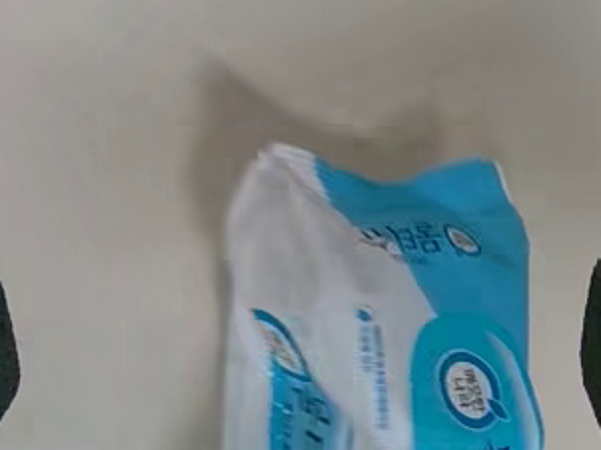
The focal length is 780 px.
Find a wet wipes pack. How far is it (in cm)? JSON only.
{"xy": [386, 437], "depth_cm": 16.6}
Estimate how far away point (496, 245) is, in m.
0.20
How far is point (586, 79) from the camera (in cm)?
27.8
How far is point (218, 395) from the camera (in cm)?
21.1
